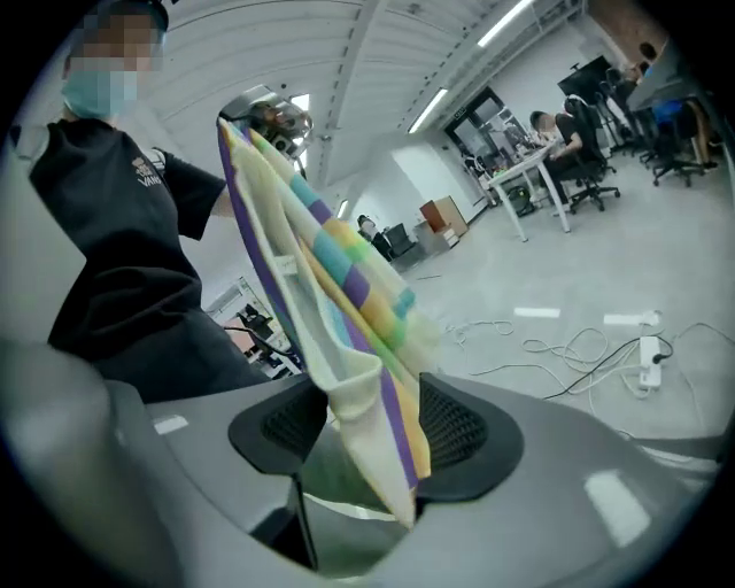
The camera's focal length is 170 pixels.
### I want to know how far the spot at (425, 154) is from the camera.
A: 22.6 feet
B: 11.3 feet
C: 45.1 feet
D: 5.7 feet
B

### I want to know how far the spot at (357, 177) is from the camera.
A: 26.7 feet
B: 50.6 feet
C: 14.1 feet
C

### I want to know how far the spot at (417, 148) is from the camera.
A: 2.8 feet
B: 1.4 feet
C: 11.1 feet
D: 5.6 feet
C

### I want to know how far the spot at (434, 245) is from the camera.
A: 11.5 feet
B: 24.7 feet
A

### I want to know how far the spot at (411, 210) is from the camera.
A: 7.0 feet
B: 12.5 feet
B

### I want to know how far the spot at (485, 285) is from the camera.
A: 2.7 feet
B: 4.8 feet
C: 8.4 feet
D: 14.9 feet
B

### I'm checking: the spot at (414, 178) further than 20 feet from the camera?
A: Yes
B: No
B

